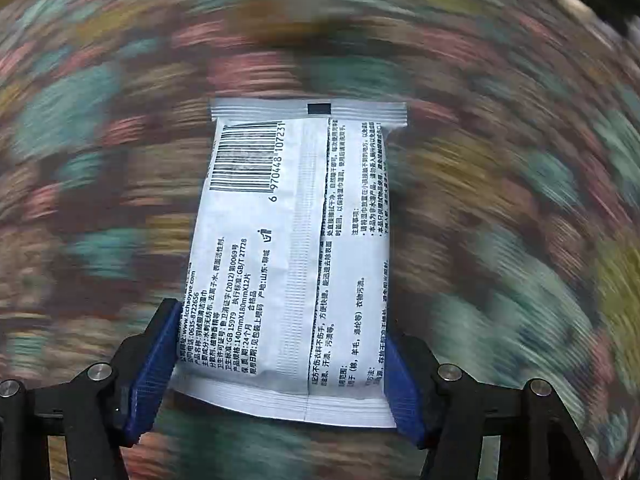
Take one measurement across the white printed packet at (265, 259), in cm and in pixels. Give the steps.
True size ≈ 6.9 cm
Edge pixels: (190, 256), (388, 264)
Apparent size = √((388 − 190)² + (264 − 256)²) = 198 px
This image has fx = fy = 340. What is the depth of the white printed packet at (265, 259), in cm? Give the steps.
Depth = focal length × true size ÷ apparent size = 340 × 6.9 ÷ 198 = 11.8 cm
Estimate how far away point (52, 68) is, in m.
0.255
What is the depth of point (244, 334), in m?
0.104
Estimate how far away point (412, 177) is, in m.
0.171
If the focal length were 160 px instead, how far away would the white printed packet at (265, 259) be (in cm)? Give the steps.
Depth = focal length × true size ÷ apparent size = 160 × 6.9 ÷ 198 = 5.6 cm
